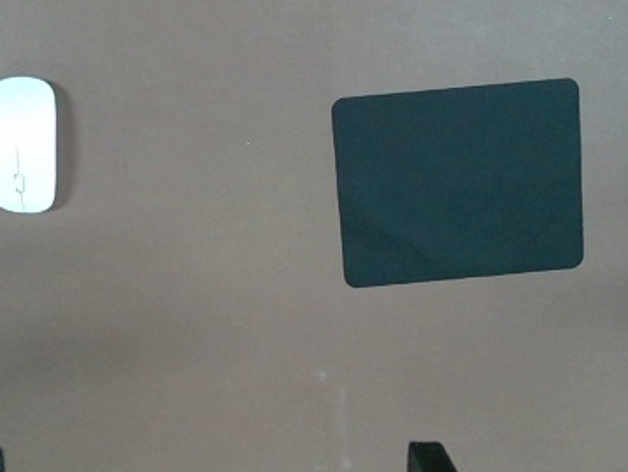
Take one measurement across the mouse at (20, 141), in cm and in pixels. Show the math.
Physical size ≈ 11.2 cm
Edges: (19, 76), (22, 213)
Size in pixels = sqrt((22 - 19)^2 + (213 - 76)^2) = 137 px
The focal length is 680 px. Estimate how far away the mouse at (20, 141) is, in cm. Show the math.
Distance = focal length * physical size / size in pixels = 680 * 11.2 / 137 = 55.6 cm
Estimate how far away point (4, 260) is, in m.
0.583
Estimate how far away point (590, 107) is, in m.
0.563
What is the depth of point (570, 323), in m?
0.590
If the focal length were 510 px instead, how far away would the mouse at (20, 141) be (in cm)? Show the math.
Distance = focal length * physical size / size in pixels = 510 * 11.2 / 137 = 41.7 cm
